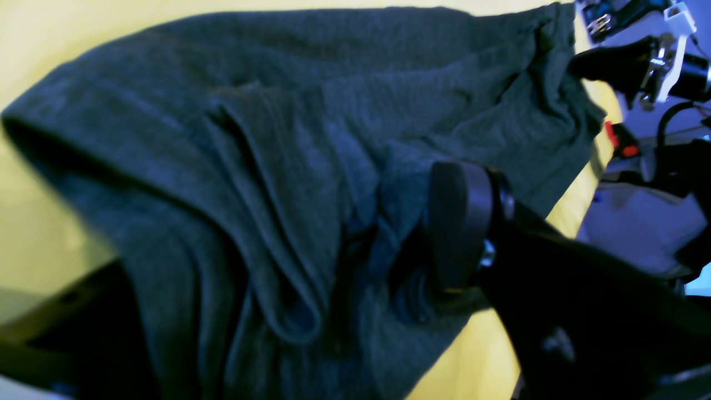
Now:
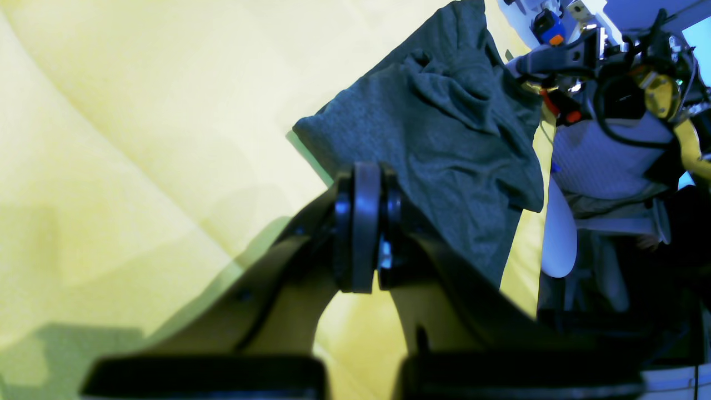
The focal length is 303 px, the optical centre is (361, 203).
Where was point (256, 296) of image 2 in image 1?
on the gripper
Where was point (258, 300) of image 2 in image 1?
on the gripper
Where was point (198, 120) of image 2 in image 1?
out of view
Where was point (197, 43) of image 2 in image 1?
out of view
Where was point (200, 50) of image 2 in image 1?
out of view
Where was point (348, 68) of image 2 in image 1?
out of view
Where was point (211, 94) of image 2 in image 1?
out of view
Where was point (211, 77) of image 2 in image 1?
out of view
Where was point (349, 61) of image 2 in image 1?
out of view
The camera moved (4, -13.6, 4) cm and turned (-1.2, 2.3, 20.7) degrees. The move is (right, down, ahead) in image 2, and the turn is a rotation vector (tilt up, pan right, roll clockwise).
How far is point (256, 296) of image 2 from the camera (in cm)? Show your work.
In image 1: it moves with the camera, so can't triangulate
Estimated depth ≈ 6.1 cm
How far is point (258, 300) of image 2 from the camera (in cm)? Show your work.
In image 1: it moves with the camera, so can't triangulate
Estimated depth ≈ 6.0 cm
